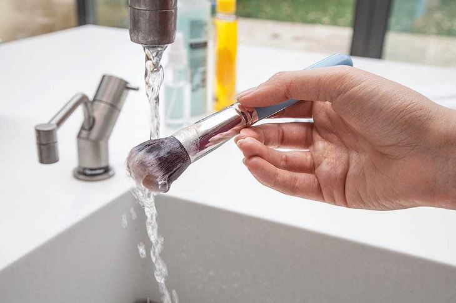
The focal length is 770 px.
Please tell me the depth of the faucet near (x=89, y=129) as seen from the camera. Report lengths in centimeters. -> ~101.4 cm
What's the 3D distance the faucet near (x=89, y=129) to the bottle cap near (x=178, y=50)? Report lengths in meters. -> ~0.222 m
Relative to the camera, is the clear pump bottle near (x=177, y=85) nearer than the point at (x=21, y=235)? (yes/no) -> no
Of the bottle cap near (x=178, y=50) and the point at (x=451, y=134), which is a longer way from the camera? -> the bottle cap near (x=178, y=50)
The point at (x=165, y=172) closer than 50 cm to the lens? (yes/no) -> no
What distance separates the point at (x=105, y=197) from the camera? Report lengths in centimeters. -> ~99.7 cm
